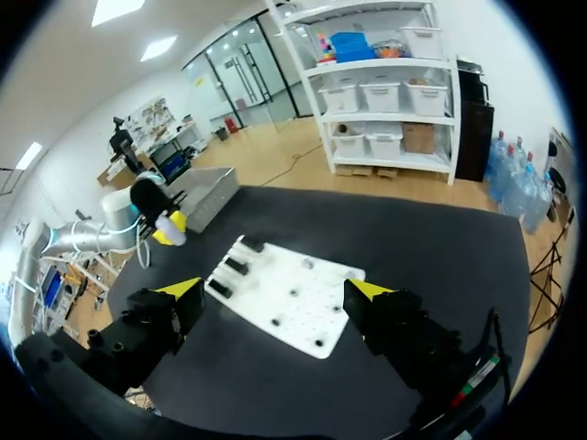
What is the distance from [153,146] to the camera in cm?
331.3

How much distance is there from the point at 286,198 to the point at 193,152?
4.220 m

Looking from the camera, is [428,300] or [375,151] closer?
[428,300]

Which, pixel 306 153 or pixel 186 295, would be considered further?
pixel 306 153

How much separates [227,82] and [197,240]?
14.146 ft

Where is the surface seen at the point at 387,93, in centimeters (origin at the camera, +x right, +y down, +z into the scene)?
(73.5, -83.9, 100.4)

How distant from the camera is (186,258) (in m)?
0.490

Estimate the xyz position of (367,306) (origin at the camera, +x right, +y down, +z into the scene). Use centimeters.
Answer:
(4.0, 4.4, 7.7)

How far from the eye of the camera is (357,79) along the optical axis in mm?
1285

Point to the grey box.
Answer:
(209,191)

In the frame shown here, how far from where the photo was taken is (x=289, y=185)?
1.941 metres

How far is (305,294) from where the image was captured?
304 millimetres

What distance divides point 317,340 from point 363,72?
194.6 cm

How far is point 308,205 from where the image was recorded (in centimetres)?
47.0

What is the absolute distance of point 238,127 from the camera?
436.1 centimetres

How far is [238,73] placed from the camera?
323.7 centimetres

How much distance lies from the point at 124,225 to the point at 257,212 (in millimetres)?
380

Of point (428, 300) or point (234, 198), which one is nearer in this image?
point (428, 300)
